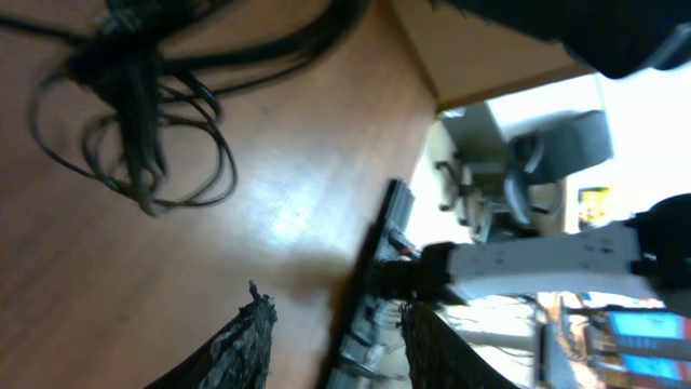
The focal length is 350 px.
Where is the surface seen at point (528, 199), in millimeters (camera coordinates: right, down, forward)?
(1327, 32, 2542)

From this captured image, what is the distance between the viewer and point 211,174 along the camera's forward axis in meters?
0.393

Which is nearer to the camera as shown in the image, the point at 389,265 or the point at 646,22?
the point at 646,22

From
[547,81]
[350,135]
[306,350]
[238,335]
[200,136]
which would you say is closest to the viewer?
[238,335]

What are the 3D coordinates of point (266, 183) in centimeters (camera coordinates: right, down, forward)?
(-10.3, -1.5, 45.0)

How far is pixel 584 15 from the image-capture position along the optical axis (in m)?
0.099

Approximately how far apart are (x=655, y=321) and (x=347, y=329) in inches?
55.09

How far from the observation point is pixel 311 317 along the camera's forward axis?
478 mm

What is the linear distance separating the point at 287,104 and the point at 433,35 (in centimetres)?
47.0

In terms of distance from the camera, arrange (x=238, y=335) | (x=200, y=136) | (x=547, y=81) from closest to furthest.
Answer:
(x=238, y=335) → (x=200, y=136) → (x=547, y=81)

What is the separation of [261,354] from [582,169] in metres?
2.866

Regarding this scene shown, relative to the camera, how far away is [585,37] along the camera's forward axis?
0.103 metres

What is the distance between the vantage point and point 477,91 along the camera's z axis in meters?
0.835

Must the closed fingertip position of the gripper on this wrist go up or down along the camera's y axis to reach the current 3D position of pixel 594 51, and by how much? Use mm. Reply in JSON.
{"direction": "up", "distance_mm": 76}

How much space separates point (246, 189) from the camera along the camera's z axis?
16.79 inches

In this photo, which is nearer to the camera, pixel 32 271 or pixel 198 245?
pixel 32 271

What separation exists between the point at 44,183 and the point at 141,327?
0.149 m

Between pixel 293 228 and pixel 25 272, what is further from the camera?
pixel 293 228

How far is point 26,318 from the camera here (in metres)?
0.264

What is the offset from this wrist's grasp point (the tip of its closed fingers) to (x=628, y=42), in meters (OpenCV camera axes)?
(0.079, -0.076, 0.001)

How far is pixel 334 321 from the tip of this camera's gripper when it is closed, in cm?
44.0

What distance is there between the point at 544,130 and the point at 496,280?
8.014 ft

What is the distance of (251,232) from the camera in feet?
1.386

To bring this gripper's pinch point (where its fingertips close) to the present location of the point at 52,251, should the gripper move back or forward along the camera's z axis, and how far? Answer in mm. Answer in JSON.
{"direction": "forward", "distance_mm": 185}

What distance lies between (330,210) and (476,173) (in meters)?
2.770

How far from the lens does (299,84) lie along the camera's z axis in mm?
519

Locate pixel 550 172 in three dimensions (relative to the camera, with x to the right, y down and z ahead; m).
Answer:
(1.442, -0.160, 2.465)
